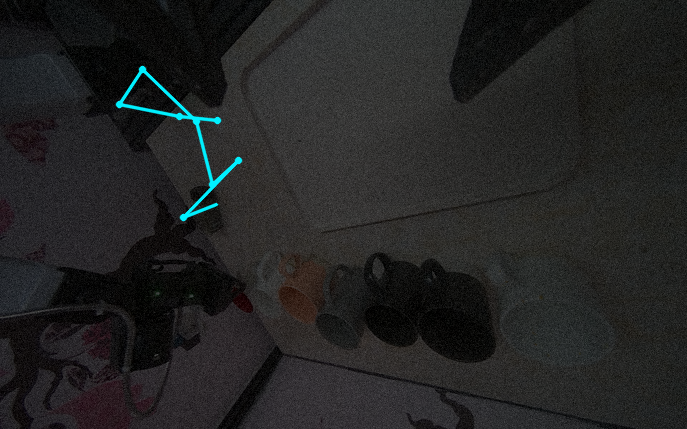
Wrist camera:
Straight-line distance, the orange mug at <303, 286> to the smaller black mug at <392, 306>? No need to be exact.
17 centimeters

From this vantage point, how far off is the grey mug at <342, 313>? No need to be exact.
37 centimeters

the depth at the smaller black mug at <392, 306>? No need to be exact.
33 centimeters

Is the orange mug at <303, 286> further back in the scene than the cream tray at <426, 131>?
yes

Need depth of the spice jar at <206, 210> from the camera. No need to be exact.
55 centimeters

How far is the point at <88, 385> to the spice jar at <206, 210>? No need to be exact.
42 centimeters

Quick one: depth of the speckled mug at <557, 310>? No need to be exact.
30 centimeters

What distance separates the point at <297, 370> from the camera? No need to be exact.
79 centimeters

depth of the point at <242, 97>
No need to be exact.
38 centimeters

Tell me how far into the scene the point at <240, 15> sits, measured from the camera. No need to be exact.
33 centimeters

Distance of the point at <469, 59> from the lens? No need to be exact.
9 centimeters

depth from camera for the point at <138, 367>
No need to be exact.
33 centimeters

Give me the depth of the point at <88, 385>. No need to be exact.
51 centimeters

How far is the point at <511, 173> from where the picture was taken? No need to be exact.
28 centimeters

